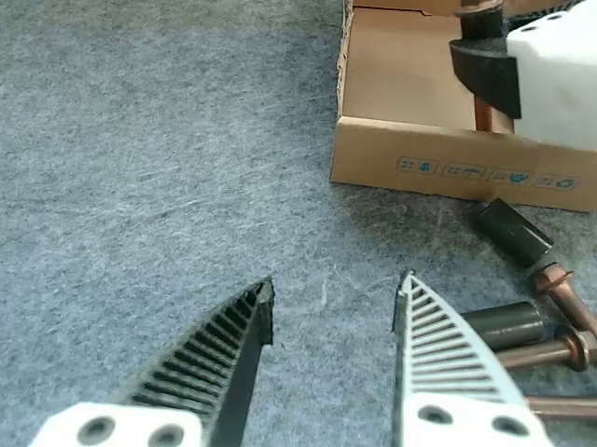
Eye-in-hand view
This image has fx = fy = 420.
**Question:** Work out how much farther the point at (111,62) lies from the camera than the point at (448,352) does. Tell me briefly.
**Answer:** by 18.4 centimeters

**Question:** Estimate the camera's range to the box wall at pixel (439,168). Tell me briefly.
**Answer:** I'd say 20.7 centimeters.

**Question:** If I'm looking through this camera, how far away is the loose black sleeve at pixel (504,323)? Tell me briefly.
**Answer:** The camera is 18.3 centimeters from the loose black sleeve at pixel (504,323).

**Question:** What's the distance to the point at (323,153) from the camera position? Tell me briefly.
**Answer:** I'd estimate 24.3 centimeters.

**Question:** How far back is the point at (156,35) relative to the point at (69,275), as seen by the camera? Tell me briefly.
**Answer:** It's 7.8 centimeters farther away.

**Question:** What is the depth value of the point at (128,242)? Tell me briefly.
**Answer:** About 21.9 centimeters from the camera.

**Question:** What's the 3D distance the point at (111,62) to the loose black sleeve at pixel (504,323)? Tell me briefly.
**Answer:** It comes to 27.6 centimeters.

